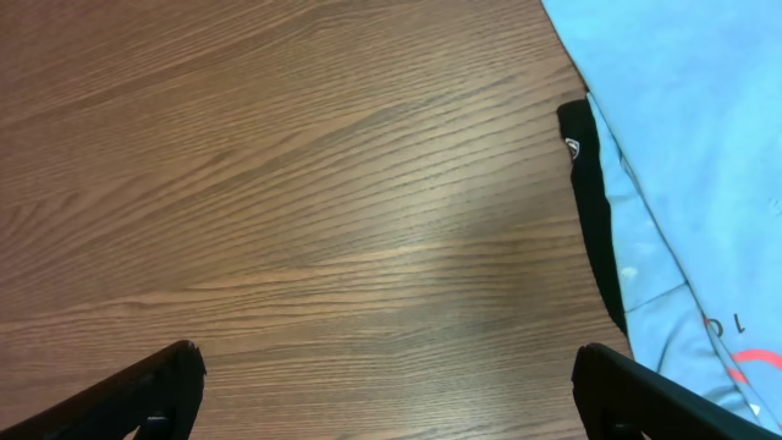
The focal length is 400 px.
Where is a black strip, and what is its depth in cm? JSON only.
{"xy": [594, 209], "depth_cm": 30.2}
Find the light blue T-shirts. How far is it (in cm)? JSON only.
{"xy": [701, 135], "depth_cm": 27.0}
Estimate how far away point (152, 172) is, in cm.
39.2
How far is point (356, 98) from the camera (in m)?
0.342
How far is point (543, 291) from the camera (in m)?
0.318
